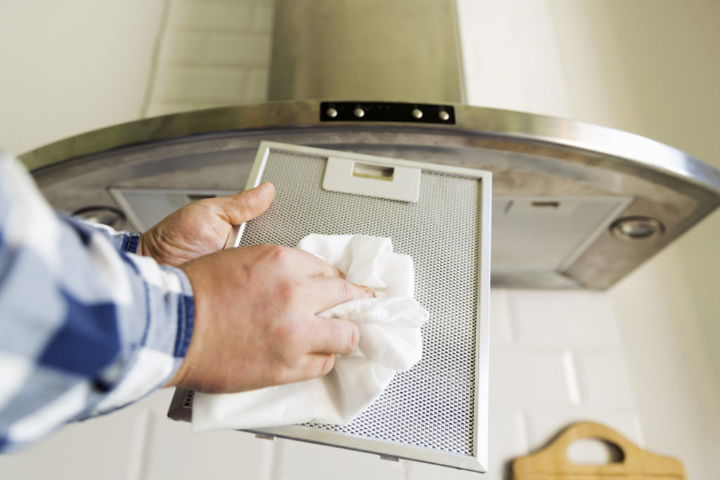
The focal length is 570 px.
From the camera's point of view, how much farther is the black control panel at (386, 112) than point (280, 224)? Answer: approx. 108 mm
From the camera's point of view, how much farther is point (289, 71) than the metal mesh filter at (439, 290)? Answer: approx. 462 mm
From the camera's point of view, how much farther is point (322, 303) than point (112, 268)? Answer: approx. 118 mm
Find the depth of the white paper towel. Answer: approx. 483 mm
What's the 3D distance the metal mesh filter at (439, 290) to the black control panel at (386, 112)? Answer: approx. 248 mm
